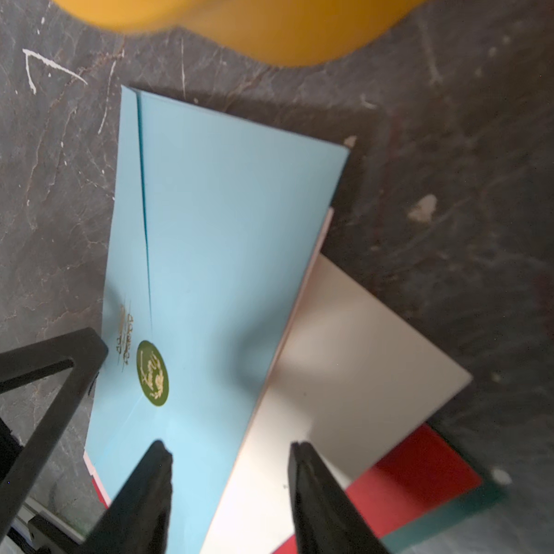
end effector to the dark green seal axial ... 0.06 metres.
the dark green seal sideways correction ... Left: 0.04 metres.
